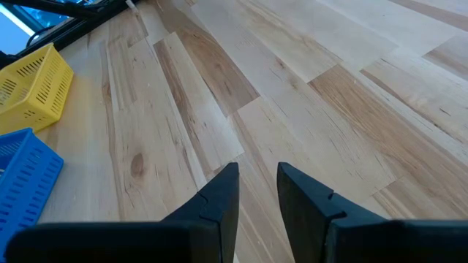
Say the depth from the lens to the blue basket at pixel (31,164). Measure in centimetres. 26.4
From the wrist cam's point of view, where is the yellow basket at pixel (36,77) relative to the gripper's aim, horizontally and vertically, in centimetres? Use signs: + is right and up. (-31.1, +0.8)
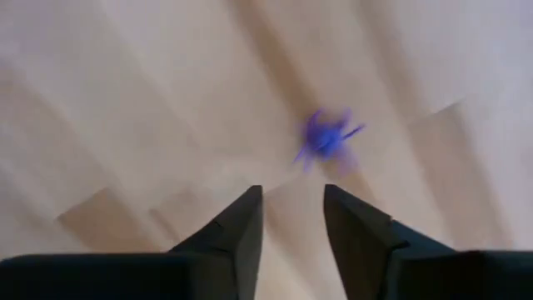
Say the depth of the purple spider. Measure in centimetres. 12.9
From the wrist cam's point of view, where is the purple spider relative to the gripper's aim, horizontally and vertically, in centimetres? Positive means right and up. (+1.5, +1.6)
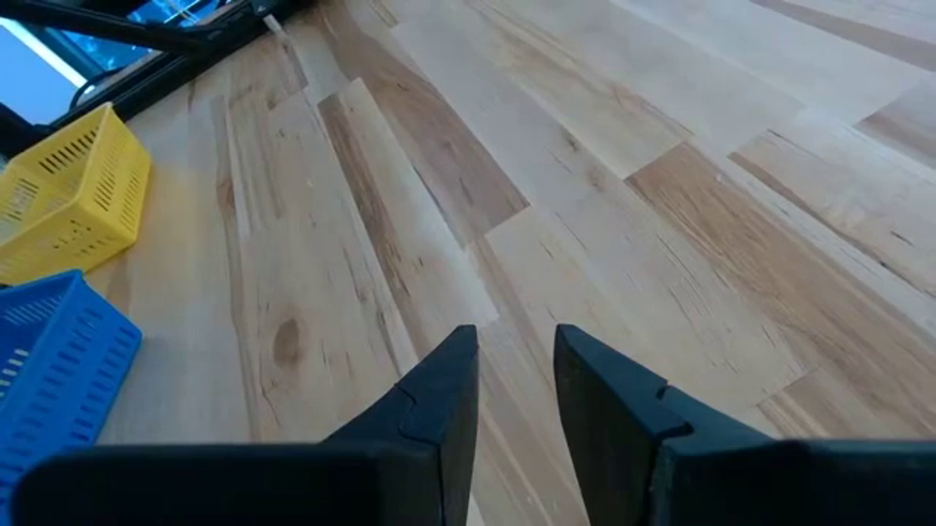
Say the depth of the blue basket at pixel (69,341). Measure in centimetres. 26.2
